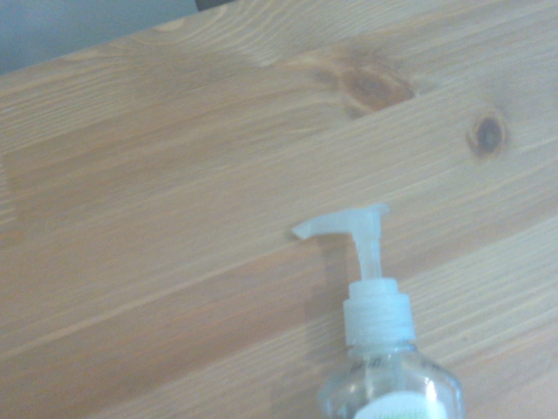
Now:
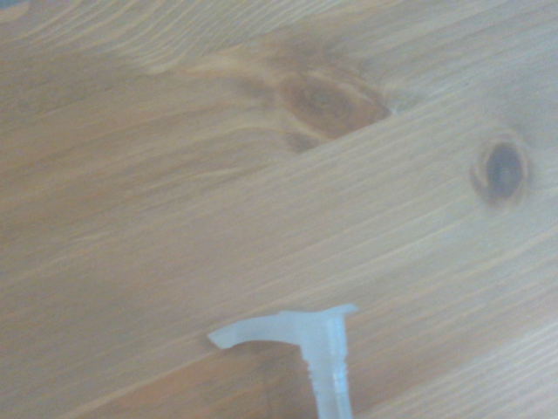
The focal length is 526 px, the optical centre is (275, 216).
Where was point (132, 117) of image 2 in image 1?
[246, 93]
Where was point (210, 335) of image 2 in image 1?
[293, 229]
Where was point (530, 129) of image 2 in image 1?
[510, 110]
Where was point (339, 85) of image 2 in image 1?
[381, 76]
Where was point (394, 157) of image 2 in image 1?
[416, 124]
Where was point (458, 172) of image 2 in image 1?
[458, 136]
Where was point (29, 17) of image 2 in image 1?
[182, 27]
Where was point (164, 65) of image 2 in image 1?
[267, 61]
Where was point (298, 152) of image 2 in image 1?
[352, 119]
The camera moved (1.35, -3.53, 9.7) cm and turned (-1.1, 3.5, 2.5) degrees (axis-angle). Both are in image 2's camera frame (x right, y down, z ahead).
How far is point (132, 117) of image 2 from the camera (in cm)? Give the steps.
Same point in image 1: (246, 93)
Lens distortion: small
Corrected for the turn = (246, 93) rotated by (1.1, -3.5, -2.5) degrees = (208, 84)
Shift in x = 208 - 132 = 76 px
Pixels from centre = 208 - 275 = -67 px
Depth = (focal length * move right - pixels from centre * move ahead) / shift = (526 * 1.35 - (-67) * 9.7) / 76 = (710.1 - (-649.9)) / 76 = 1360 / 76 = 17.9 cm
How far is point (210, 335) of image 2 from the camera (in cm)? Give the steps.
Same point in image 1: (293, 229)
Lens distortion: small
Corrected for the turn = (293, 229) rotated by (1.1, -3.5, -2.5) degrees = (261, 219)
Shift in y = 219 - 335 = -116 px
Pixels from centre = 219 - 216 = 3 px
Depth = (focal length * move down - pixels from centre * move ahead) / shift = (526 * (-3.53) - 3 * 9.7) / (-116) = (-1856.78 - 29.1) / (-116) = -1885.88 / (-116) = 16.3 cm
